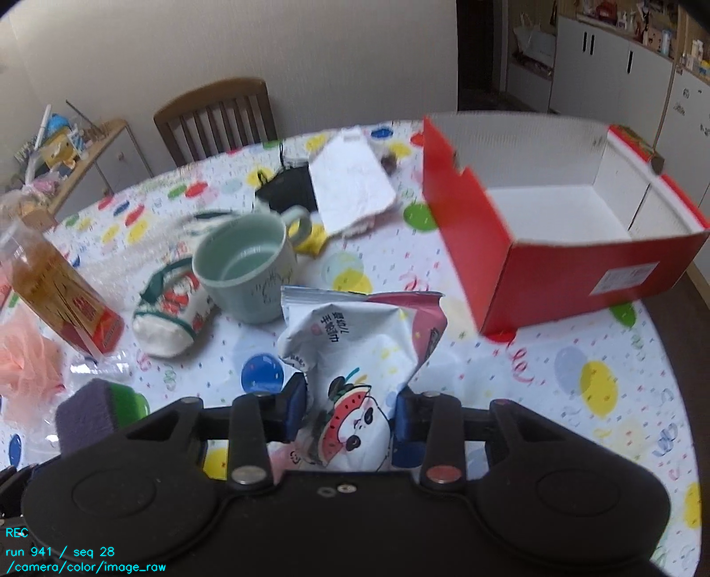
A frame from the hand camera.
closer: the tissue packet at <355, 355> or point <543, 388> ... tissue packet at <355, 355>
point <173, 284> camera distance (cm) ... 28
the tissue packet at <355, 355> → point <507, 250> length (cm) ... 12
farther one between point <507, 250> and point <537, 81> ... point <537, 81>
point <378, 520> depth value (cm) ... 5
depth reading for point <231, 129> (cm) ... 104
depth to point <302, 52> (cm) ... 89
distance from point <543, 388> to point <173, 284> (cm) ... 34
